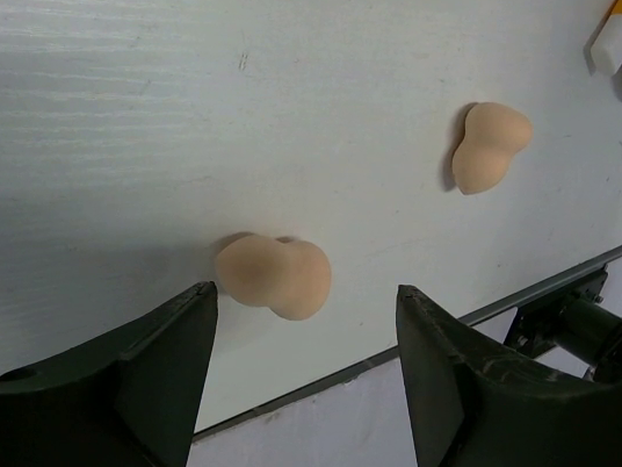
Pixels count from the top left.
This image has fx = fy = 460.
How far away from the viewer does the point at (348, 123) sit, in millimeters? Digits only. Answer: 229
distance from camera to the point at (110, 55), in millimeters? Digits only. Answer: 156
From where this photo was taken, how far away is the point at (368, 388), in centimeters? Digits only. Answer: 35
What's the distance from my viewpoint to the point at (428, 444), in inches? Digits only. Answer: 4
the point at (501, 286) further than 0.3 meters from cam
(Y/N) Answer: Y
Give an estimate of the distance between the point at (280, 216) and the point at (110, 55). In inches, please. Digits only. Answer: 4
